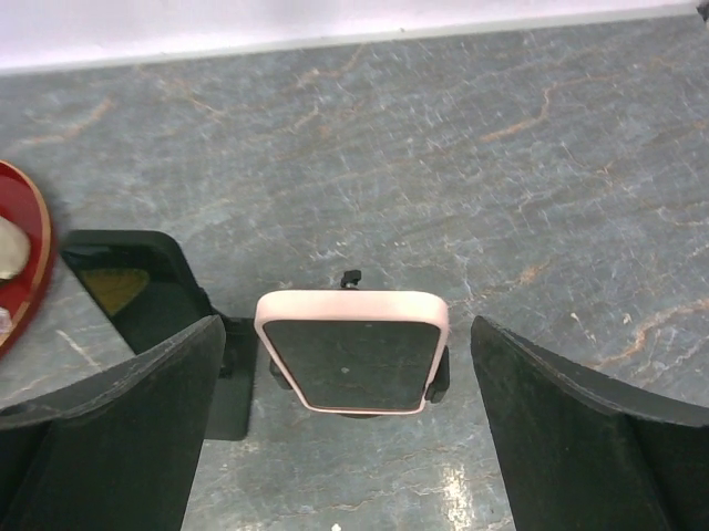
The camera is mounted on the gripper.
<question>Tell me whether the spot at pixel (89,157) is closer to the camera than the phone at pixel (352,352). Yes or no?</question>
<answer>No</answer>
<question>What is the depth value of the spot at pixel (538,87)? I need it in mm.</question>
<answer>~512 millimeters</answer>
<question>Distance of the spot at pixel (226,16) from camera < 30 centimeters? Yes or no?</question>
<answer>No</answer>
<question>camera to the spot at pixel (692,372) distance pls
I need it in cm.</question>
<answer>~38 centimeters</answer>
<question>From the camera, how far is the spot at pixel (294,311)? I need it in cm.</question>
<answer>~16 centimeters</answer>
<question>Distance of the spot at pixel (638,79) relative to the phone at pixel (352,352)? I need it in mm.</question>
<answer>~531 millimeters</answer>
